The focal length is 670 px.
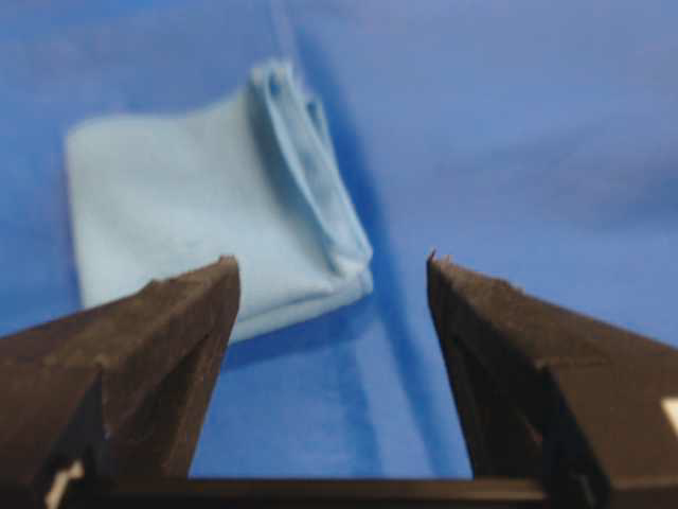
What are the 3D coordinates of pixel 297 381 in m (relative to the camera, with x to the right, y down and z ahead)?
(-0.015, 0.064, 0.329)

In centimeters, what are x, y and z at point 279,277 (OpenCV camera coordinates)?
(-2.3, 1.3, 32.9)

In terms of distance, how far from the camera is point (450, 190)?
1.218 feet

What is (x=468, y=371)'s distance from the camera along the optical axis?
0.451 feet

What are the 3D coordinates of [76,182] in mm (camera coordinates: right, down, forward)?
(-139, -37, 375)

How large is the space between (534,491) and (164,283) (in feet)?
0.27

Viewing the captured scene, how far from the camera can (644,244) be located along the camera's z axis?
34.3cm

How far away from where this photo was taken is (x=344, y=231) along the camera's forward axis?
33.6 cm

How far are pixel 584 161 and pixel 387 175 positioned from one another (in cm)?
10.8

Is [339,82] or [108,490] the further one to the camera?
[339,82]

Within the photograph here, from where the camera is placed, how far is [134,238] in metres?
0.35

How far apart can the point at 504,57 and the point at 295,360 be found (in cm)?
22.7

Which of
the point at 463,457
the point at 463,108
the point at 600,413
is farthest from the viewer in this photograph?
the point at 463,108

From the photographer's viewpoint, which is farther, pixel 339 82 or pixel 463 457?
pixel 339 82

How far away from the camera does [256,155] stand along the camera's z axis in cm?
37.5

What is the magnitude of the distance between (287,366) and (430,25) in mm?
240

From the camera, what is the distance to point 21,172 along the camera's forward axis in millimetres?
412

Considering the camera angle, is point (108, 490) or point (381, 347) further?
point (381, 347)

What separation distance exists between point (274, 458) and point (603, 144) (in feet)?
0.80

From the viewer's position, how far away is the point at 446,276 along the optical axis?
0.478 feet

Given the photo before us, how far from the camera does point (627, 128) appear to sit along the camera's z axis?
378 millimetres

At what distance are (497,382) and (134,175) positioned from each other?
302 millimetres

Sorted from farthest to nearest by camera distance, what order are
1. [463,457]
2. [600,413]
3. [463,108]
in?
[463,108], [463,457], [600,413]
